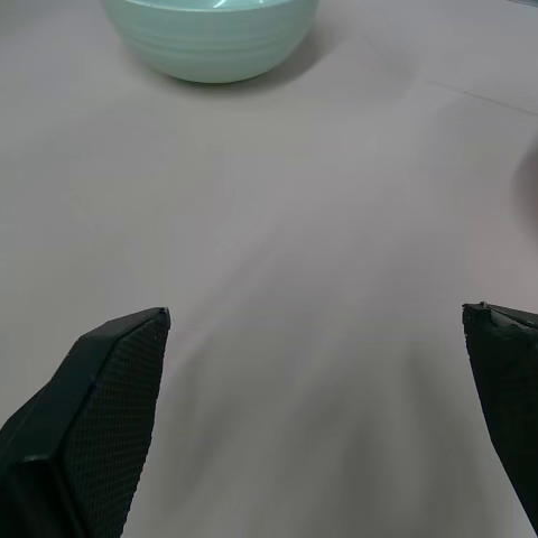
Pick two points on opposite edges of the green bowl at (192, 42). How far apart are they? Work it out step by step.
True size ≈ 10.1 cm
Opposite edges: (123, 42), (302, 42)
Size in the image = 302 − 123 = 179 px
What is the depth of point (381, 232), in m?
0.20
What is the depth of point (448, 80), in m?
0.29
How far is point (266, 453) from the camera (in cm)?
13.3
